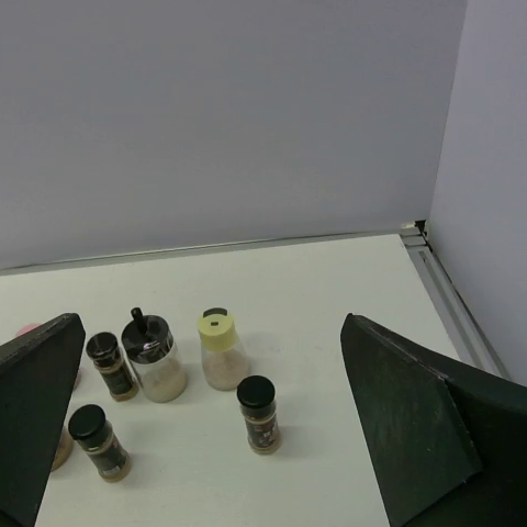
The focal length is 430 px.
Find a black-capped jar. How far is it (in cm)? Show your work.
Position in the image: (89, 427)
Edges: (86, 451), (115, 435)
Apparent span = sqrt((115 - 86)^2 + (451 - 435)^2) = 33 px
Real span ≈ 3.4 cm
Depth = focal length * real span / apparent span = 430 * 3.4 / 33 = 44.3 cm
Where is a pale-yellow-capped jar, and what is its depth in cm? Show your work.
Position in the image: (224, 357)
Edges: (202, 355), (240, 342)
Apparent span = sqrt((240 - 202)^2 + (355 - 342)^2) = 40 px
Real span ≈ 5.2 cm
Depth = focal length * real span / apparent span = 430 * 5.2 / 40 = 55.9 cm
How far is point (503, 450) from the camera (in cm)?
6.5
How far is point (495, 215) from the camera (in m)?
0.57
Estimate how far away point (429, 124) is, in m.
0.68
